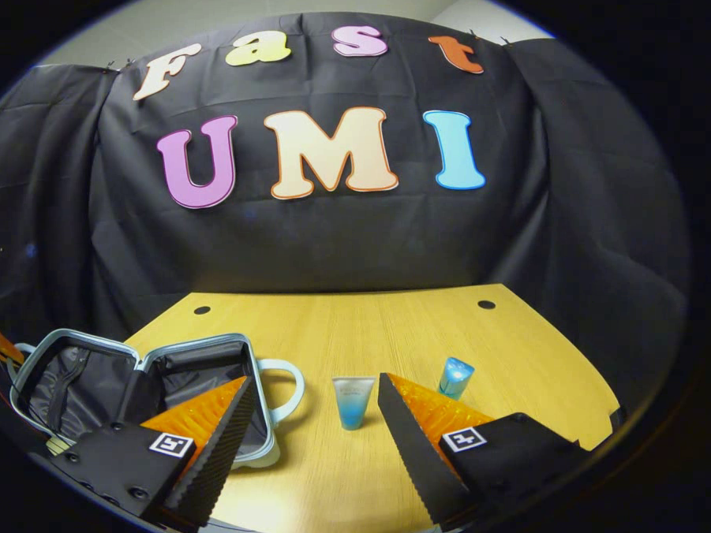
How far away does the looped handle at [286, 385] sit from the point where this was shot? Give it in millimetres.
405 millimetres.

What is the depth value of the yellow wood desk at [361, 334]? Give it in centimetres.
58.6 centimetres.

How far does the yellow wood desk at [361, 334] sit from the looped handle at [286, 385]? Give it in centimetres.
23.6 centimetres.

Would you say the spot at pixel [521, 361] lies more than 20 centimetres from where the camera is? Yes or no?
Yes.

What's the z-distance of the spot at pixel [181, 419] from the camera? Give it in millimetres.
76 millimetres.

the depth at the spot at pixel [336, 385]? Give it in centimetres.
28.2 centimetres.

